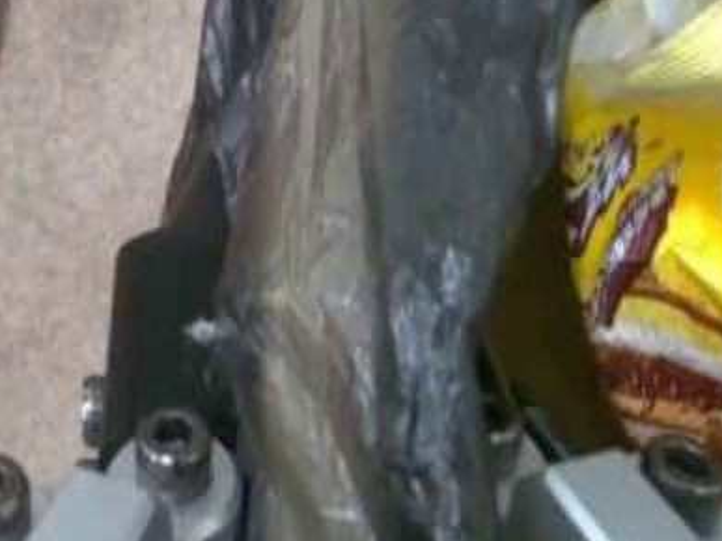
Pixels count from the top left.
**Question:** Can you tell if point <32, 269> is more than 20 centimeters away from the camera? Yes or no?
**Answer:** Yes.

**Question:** Work out how far point <51, 219> is from the camera's viewpoint.
**Answer:** ~61.0 centimeters.

**Question:** How long would a straight line from point <83, 43> to point <166, 19> be?
**Answer:** ~6.6 centimeters.

**Question:** What's the camera depth reading for point <83, 43>?
**Answer:** ~67.6 centimeters.

**Question:** What's the camera depth reading for point <166, 19>?
**Answer:** ~68.7 centimeters.

